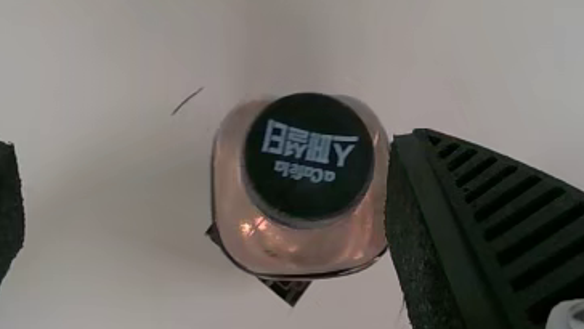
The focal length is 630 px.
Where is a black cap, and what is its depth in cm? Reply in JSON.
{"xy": [307, 158], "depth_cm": 18.5}
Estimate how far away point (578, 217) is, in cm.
9.1
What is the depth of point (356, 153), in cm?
18.5
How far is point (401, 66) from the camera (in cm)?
36.3
